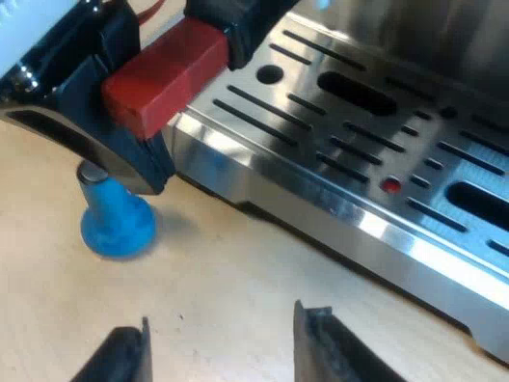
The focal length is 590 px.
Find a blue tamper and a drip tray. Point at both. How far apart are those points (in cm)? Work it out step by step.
Blue tamper: pixel (118, 224), depth ≈ 36.7 cm
Drip tray: pixel (377, 156), depth ≈ 34.5 cm
Gap in the image plane ≈ 16.0 cm
Depth gap = 36.7 − 34.5 = 2.2 cm
Distance = √(gap in the image plane² + depth gap²) = √(16.0² + 2.2²) = 16.2 cm
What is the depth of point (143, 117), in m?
0.207
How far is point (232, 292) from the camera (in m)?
0.372
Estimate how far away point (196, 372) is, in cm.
34.6
